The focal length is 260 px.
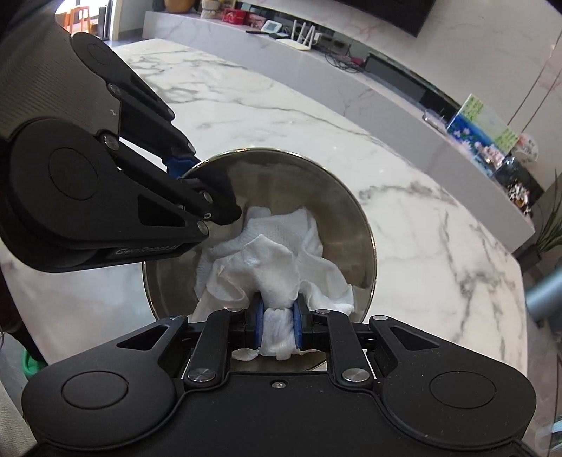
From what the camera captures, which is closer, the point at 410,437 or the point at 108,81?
the point at 410,437

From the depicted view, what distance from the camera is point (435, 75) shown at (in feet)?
3.570

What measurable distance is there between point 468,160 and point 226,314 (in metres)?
1.448

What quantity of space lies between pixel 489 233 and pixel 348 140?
364mm

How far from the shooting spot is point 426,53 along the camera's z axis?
40.80 inches

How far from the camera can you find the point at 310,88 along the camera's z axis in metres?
1.332

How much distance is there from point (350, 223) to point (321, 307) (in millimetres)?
50

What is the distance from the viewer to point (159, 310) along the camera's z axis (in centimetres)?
12.9

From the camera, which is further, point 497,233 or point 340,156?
point 497,233

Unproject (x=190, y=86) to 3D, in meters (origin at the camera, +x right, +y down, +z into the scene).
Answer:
(-0.161, -0.272, 0.399)

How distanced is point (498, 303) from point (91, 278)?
0.528m

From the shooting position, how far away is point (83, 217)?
5.4cm

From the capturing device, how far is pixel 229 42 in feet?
4.513

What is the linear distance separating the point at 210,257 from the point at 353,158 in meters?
0.323

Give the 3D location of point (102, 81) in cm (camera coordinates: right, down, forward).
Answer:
(-8.0, -7.0, 8.3)

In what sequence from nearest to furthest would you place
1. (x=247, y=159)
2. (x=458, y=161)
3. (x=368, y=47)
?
(x=247, y=159) → (x=458, y=161) → (x=368, y=47)

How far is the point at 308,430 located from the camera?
0.134 ft

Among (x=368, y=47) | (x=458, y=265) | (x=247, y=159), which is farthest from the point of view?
(x=368, y=47)

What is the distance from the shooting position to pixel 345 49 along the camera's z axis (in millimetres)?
1294

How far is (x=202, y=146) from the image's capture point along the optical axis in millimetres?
302

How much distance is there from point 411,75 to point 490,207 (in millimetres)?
894

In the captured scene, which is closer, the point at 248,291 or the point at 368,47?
the point at 248,291

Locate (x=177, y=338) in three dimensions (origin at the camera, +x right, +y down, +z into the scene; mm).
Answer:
(-33, 33, 77)
